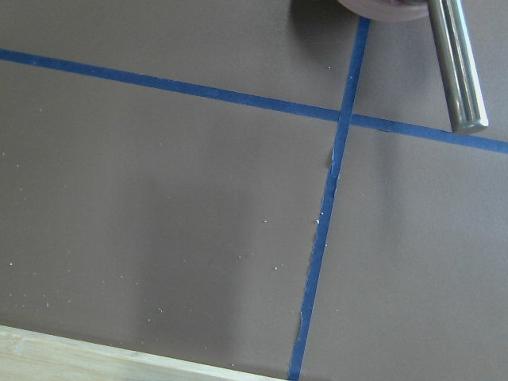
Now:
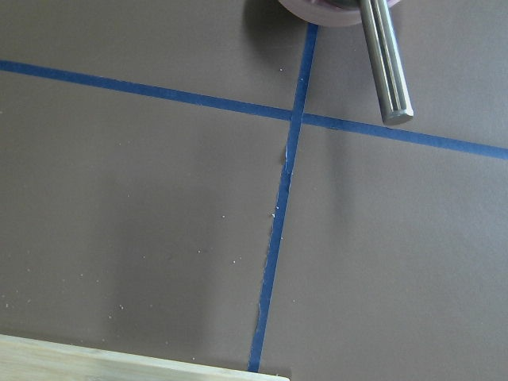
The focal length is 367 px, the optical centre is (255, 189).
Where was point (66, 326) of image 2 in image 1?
[105, 327]
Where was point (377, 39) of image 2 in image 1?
[448, 39]
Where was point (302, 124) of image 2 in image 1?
[351, 125]
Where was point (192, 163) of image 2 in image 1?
[234, 165]
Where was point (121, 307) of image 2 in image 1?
[160, 310]
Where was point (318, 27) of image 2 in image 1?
[370, 21]
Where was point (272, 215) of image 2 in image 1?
[316, 221]
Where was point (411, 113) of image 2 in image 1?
[486, 123]
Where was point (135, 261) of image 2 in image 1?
[174, 264]
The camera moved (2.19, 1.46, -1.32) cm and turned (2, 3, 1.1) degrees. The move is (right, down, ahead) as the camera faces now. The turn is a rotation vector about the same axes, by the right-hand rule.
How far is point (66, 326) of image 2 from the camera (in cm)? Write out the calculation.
Same point in image 1: (105, 327)
Lens distortion: small
Corrected for the turn = (105, 327) rotated by (-2, -3, -1.1) degrees = (83, 348)
Shift in y = 348 - 326 = 22 px
Pixels from centre = 348 - 189 = 159 px
Depth = (focal length * move down - pixels from centre * move ahead) / shift = (367 * 1.46 - 159 * (-1.32)) / 22 = (535.82 - (-209.88)) / 22 = 745.7 / 22 = 33.9 cm
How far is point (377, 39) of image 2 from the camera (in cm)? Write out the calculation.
Same point in image 1: (448, 39)
Lens distortion: small
Corrected for the turn = (448, 39) rotated by (-2, -3, -1.1) degrees = (419, 54)
Shift in x = 419 - 377 = 42 px
Pixels from centre = 419 - 255 = 164 px
Depth = (focal length * move right - pixels from centre * move ahead) / shift = (367 * 2.19 - 164 * (-1.32)) / 42 = (803.73 - (-216.48)) / 42 = 1020.21 / 42 = 24.3 cm
